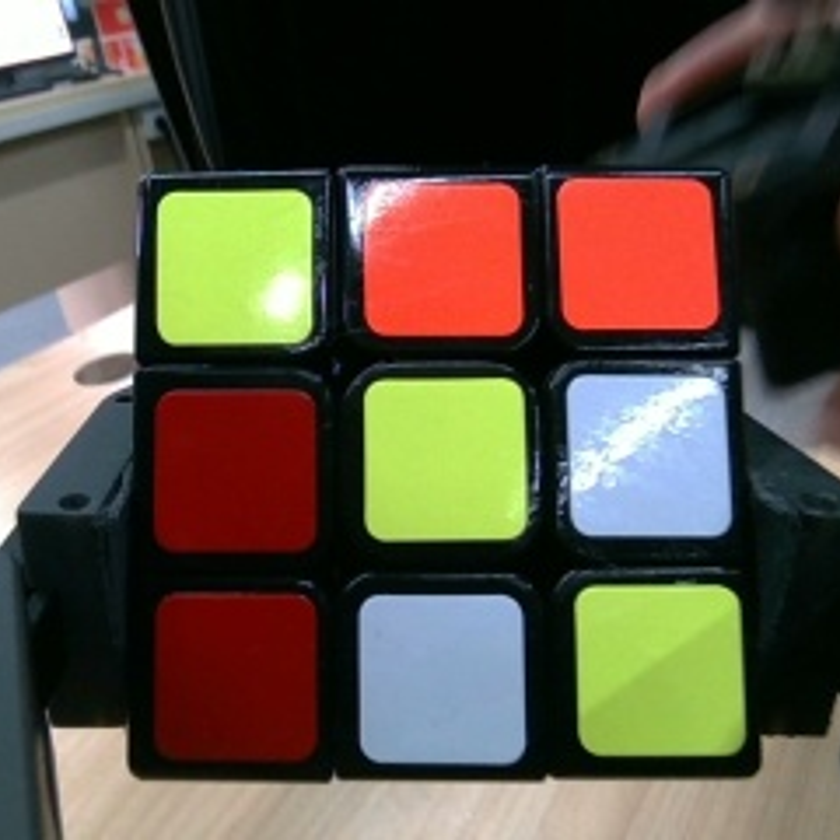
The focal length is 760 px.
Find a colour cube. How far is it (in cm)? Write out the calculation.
Location: (446, 603)
Edges: (134, 474), (743, 474)
Size in pixels = 743 - 134 = 609 px
Actual size ~ 6.0 cm
Distance = focal length * actual size / size in pixels = 760 * 6.0 / 609 = 7.5 cm
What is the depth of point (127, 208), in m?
1.89
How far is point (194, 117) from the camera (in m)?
1.47
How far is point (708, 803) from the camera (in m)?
0.20
